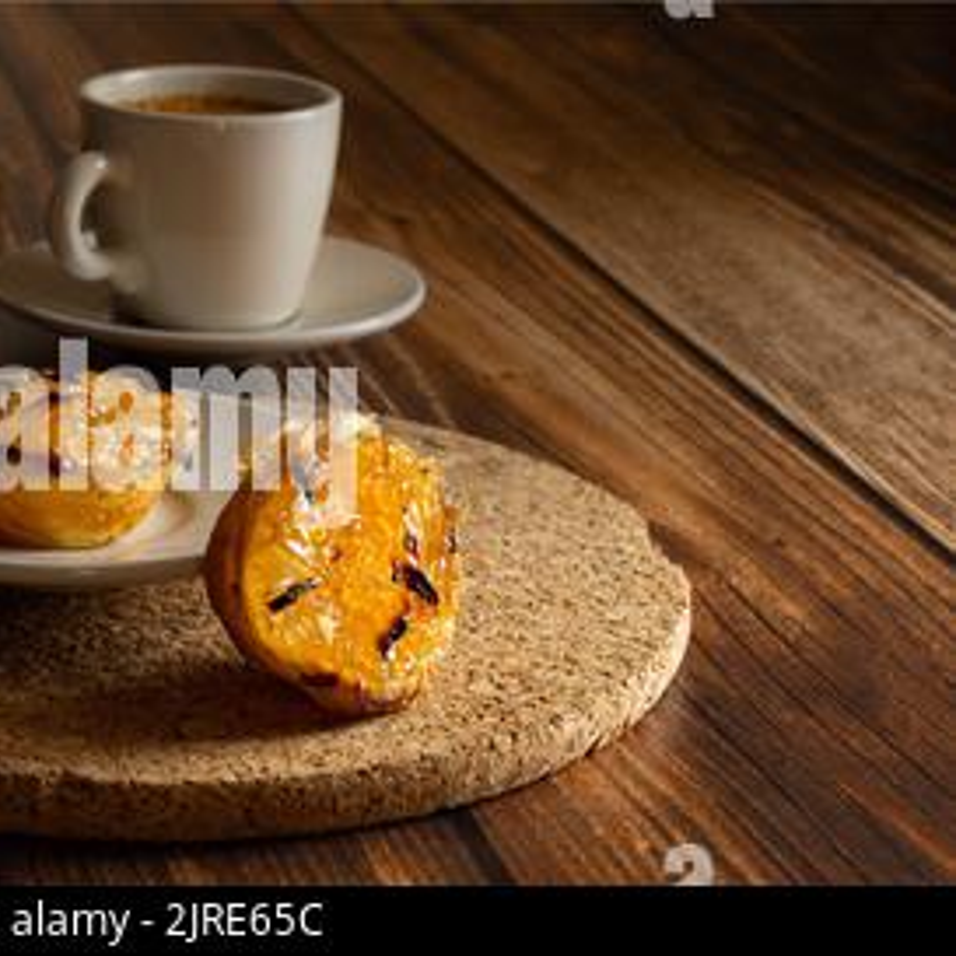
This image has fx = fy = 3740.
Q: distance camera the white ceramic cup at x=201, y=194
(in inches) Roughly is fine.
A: ~48 in
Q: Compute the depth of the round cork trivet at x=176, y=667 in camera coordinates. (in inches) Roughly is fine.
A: ~37 in
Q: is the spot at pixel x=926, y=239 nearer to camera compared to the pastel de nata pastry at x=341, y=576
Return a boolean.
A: False
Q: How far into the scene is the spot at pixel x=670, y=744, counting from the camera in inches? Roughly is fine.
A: ~37 in
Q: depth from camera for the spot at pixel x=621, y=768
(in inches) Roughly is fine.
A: ~36 in
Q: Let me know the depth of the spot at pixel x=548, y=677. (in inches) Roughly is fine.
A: ~37 in
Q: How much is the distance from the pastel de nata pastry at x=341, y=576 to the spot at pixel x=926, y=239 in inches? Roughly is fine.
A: ~22 in
